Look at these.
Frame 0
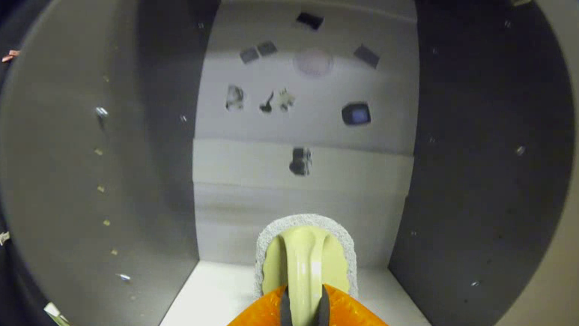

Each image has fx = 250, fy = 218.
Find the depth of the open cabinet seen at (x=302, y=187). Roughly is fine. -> 37 centimeters
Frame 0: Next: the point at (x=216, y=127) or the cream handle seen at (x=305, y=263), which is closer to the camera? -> the cream handle seen at (x=305, y=263)
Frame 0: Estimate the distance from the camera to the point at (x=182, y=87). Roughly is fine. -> 29 centimeters
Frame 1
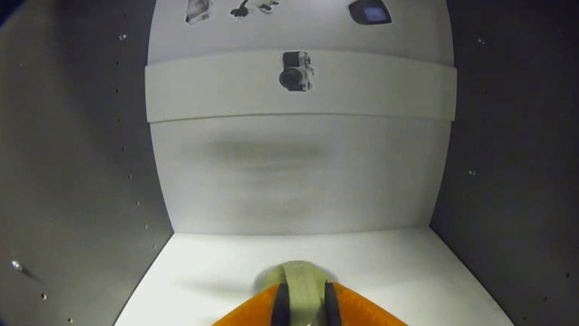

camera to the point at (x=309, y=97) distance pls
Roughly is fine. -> 23 centimeters
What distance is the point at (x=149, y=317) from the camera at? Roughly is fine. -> 15 centimeters
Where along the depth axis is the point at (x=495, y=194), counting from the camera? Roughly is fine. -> 17 centimeters
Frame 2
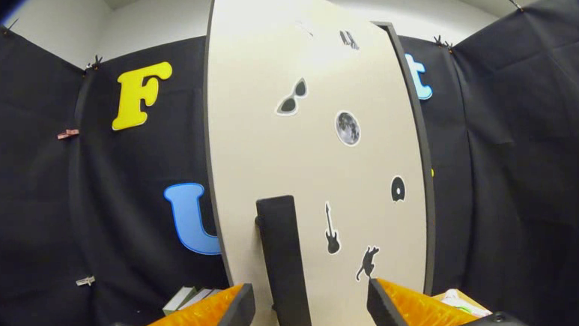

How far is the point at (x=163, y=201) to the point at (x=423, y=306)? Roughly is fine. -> 87 centimeters
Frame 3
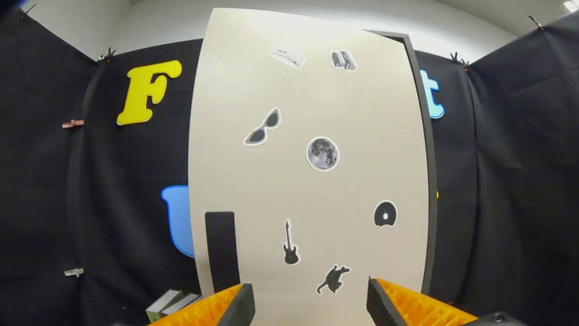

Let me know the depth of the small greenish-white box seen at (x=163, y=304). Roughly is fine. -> 46 centimeters
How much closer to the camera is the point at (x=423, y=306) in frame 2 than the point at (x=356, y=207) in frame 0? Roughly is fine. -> 29 centimeters
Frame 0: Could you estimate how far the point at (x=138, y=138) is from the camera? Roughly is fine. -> 21 centimeters
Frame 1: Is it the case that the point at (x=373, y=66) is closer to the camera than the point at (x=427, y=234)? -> yes
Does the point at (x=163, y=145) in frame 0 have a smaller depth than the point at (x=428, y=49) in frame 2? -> yes
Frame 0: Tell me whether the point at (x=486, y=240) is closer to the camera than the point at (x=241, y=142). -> yes
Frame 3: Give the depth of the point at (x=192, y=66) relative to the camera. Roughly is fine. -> 83 centimeters
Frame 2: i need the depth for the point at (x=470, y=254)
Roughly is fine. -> 89 centimeters
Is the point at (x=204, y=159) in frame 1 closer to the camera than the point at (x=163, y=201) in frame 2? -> yes
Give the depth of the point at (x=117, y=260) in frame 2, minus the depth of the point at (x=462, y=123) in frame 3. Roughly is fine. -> -20 centimeters
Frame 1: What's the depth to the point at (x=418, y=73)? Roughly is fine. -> 22 centimeters
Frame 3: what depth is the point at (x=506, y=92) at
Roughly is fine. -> 71 centimeters
